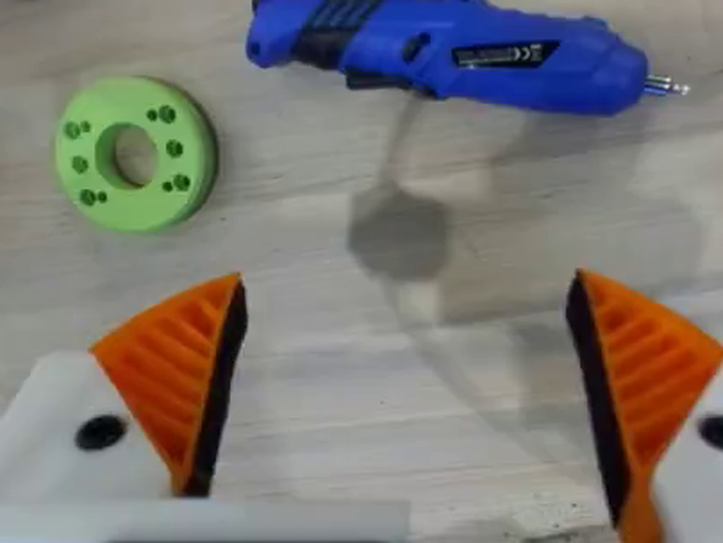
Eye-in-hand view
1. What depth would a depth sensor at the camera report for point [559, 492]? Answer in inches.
15.7 inches.
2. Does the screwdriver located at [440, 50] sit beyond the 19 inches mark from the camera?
No.
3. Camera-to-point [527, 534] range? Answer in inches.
16.0 inches.
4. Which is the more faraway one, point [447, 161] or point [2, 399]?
Point [2, 399].
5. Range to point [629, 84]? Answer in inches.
12.1 inches.
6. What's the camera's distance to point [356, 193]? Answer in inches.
14.9 inches.
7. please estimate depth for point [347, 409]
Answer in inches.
16.1 inches.
